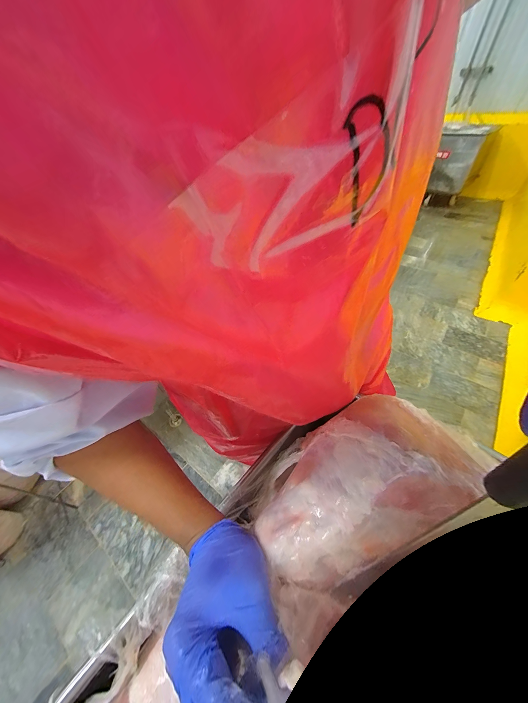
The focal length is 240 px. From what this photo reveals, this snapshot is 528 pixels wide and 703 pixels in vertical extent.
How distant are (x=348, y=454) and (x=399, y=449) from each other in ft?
0.149

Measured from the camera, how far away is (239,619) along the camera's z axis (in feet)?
0.561

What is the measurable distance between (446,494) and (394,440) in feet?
0.173

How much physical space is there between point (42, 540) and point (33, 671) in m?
0.363

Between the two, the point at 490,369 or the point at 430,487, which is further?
the point at 490,369

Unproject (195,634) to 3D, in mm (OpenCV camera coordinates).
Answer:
(-46, 192, 161)

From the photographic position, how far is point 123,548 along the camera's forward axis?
0.925 metres

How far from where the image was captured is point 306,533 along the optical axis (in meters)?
0.210

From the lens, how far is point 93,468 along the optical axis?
0.819ft

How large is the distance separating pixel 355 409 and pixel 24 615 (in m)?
1.351

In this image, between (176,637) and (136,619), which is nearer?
(176,637)

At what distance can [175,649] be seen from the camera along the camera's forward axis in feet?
0.523

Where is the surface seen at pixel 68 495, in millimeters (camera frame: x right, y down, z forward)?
(-851, 627, 1035)

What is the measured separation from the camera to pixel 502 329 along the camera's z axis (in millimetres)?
1629

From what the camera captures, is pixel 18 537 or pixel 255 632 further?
pixel 18 537

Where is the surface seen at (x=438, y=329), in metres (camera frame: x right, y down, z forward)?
(1.205, -0.155, 1.640)

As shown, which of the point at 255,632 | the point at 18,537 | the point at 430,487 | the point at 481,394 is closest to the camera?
the point at 255,632

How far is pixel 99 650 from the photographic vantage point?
1.008ft

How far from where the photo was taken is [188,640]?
0.160 metres

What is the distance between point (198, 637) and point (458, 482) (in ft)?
0.755

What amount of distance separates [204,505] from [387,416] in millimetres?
223

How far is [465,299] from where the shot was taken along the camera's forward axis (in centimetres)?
188.1

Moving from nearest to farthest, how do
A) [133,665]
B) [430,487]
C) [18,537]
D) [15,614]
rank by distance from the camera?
[430,487], [133,665], [15,614], [18,537]
